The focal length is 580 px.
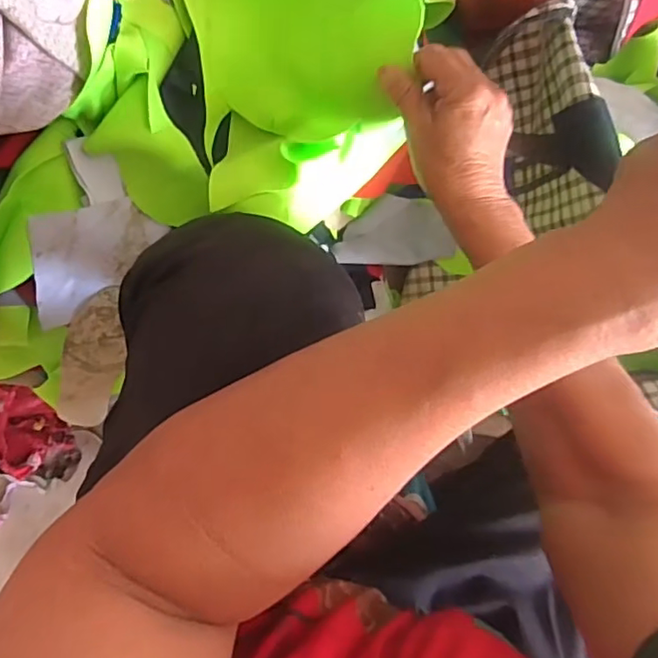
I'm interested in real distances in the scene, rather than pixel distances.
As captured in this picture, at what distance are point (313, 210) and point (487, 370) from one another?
34.1cm

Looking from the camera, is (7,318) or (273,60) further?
(7,318)

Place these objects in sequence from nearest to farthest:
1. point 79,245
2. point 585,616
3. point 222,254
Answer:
point 222,254 < point 585,616 < point 79,245

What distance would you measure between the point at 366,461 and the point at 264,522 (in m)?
0.04

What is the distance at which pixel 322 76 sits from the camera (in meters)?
0.46

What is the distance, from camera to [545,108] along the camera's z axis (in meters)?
0.57

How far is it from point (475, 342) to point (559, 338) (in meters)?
0.02

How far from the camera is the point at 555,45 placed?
534mm

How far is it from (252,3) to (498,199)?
0.25m

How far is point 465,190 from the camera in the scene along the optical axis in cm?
38.4

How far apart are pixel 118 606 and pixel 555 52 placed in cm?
55.9

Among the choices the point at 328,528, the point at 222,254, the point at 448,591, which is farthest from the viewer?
the point at 448,591

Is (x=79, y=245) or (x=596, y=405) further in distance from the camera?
(x=79, y=245)

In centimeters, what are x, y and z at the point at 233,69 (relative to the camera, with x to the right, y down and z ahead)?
(-8.2, -22.2, 46.8)

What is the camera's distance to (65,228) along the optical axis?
47.3cm

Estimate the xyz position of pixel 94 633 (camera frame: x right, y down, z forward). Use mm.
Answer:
(-72, 92, 182)

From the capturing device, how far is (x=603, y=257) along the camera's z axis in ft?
0.56

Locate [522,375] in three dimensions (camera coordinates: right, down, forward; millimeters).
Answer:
(56, 12, 181)

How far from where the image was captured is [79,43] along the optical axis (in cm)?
38.7

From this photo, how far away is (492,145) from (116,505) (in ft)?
1.05

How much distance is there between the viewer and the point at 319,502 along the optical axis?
0.20 meters

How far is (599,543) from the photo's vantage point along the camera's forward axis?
0.35 metres

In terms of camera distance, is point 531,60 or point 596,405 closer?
point 596,405
